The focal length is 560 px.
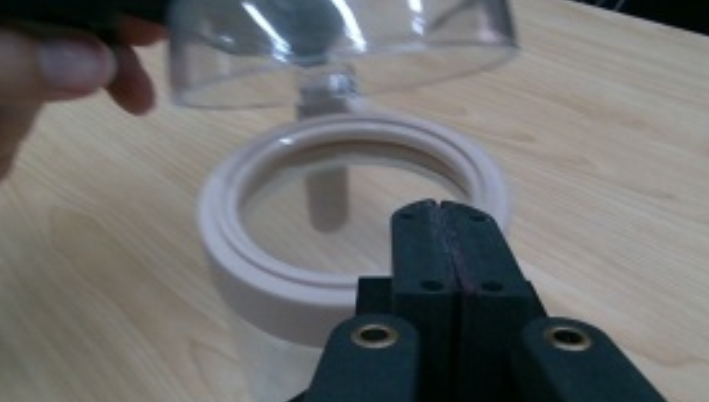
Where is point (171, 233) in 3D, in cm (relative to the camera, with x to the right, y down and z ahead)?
(-8.8, 1.6, 27.6)

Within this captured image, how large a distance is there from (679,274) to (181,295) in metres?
0.22

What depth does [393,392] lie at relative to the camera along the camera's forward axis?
0.06 metres

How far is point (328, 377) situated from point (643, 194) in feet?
0.88

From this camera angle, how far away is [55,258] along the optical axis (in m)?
0.27

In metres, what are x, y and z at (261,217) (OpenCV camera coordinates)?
(-0.027, 0.005, 0.167)

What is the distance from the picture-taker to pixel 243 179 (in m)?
0.15

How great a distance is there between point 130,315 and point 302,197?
0.11 metres

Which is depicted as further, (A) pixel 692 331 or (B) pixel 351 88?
(A) pixel 692 331

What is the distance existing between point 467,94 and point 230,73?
0.919 ft

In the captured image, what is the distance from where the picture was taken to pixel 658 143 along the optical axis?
32.2cm

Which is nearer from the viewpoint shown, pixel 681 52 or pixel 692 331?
pixel 692 331

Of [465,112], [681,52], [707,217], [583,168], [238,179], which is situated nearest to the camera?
[238,179]

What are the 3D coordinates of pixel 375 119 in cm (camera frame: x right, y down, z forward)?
(0.7, -2.4, 17.1)

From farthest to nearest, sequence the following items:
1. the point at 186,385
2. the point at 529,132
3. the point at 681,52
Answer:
1. the point at 681,52
2. the point at 529,132
3. the point at 186,385

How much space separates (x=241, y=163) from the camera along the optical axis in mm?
157

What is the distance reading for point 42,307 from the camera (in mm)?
242

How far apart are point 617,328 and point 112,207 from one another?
248 mm

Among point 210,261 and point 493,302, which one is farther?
point 210,261

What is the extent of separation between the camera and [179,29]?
12.7 centimetres

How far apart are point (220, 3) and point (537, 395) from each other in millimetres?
98

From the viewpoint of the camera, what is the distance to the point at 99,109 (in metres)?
0.38

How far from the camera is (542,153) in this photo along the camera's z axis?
31.8 centimetres
